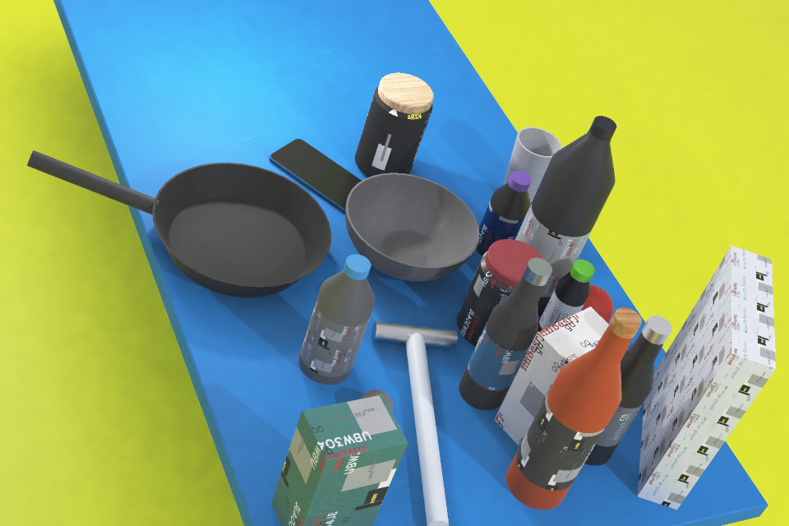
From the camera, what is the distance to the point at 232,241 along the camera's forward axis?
1707 mm

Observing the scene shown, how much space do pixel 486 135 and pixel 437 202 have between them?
0.891 feet

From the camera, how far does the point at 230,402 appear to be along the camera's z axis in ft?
4.967

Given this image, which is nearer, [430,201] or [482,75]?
[430,201]

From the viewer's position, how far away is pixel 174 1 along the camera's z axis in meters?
2.085

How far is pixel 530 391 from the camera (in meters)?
1.534

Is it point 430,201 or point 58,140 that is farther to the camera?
point 58,140

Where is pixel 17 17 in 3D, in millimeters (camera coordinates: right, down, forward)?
(-879, -572, 2947)

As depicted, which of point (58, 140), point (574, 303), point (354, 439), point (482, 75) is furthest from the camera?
point (482, 75)

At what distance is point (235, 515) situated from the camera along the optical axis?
2.124 m

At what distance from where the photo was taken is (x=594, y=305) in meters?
1.729

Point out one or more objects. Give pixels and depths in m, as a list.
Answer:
- phone (316, 172): 1.851 m

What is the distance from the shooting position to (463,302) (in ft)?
5.532

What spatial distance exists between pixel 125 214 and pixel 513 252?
1173 mm

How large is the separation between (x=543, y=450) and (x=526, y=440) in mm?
36

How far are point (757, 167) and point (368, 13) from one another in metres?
1.490

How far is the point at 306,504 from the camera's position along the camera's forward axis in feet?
4.381

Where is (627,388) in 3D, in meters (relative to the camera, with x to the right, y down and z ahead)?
(0.276, 0.148, 1.496)
